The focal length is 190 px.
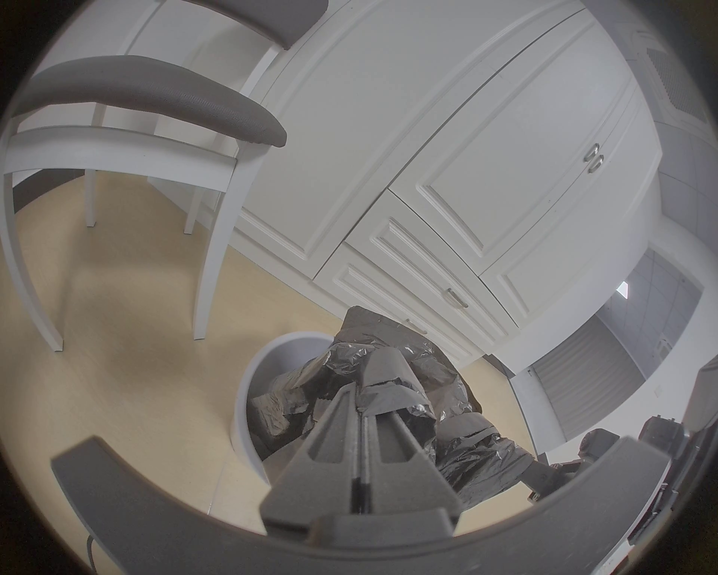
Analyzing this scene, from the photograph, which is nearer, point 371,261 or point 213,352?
point 213,352

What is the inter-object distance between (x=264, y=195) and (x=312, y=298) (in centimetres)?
37.0

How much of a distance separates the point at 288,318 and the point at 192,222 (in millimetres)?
436

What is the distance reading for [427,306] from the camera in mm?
641

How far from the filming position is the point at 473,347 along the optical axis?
743 millimetres

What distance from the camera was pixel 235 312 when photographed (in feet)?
1.51

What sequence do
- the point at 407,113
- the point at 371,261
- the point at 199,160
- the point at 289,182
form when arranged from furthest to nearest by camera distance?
1. the point at 371,261
2. the point at 289,182
3. the point at 407,113
4. the point at 199,160

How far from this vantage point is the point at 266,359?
0.22m

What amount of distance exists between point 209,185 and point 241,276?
44.1 cm

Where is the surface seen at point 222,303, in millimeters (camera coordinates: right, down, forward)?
(-360, 37, 449)

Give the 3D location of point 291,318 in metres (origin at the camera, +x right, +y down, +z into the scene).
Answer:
(-0.207, 0.090, 0.580)

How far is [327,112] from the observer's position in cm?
35.9

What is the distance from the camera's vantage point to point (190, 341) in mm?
333

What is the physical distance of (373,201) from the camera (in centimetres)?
47.6

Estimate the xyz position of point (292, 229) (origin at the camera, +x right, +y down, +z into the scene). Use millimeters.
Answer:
(-193, -173, 535)

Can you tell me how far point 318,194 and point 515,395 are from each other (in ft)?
8.64

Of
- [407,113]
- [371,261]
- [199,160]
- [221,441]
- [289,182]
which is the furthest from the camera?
[371,261]

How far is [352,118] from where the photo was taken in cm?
36.4

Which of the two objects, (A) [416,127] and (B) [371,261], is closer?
(A) [416,127]

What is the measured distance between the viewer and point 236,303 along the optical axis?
18.86 inches

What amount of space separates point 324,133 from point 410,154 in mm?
213

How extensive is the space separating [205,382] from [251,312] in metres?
0.23

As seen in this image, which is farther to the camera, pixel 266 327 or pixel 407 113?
pixel 266 327
